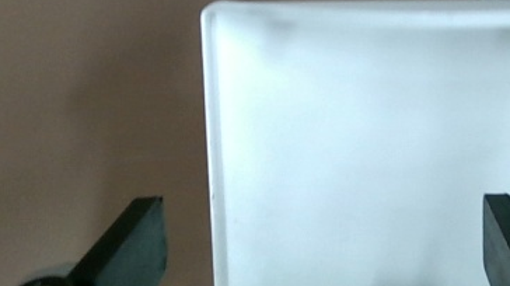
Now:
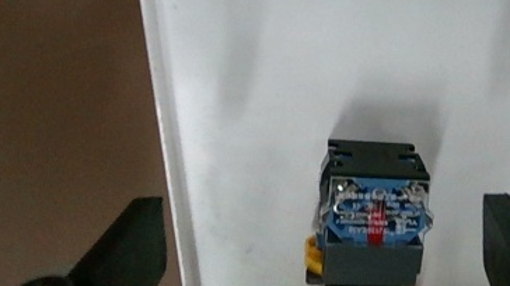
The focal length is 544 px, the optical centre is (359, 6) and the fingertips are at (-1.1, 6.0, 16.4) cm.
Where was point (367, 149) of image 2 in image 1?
out of view
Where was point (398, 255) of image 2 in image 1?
out of view
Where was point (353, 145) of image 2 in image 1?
out of view
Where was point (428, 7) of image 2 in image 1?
[433, 228]
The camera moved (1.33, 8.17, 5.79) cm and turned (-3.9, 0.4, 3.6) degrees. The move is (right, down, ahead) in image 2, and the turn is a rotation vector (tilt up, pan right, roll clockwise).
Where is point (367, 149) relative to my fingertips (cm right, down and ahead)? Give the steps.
Same point in image 1: out of view, so can't triangulate
Estimated depth ≈ 19.7 cm
Right of the camera = (x - centre x) * depth / focal length = (367 - 359) * 19.7 / 544 = 0.3 cm
Down from the camera = (y - centre y) * depth / focal length = (149 - 6) * 19.7 / 544 = 5.2 cm
Offset = (right, down, depth) - fingertips = (0.3, 5.2, 19.7) - (-1.1, 6.0, 16.4) = (1.4, -0.8, 3.3) cm
Between the fingers? no
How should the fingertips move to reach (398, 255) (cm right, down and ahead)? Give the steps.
Same point in image 1: out of view, so can't triangulate
Estimated depth ≈ 16.9 cm
Right of the camera = (x - centre x) * depth / focal length = (398 - 359) * 16.9 / 544 = 1.2 cm
Down from the camera = (y - centre y) * depth / focal length = (255 - 6) * 16.9 / 544 = 7.7 cm
Offset = (right, down, depth) - fingertips = (1.2, 7.7, 16.9) - (-1.1, 6.0, 16.4) = (2.3, 1.7, 0.5) cm
Between the fingers? no
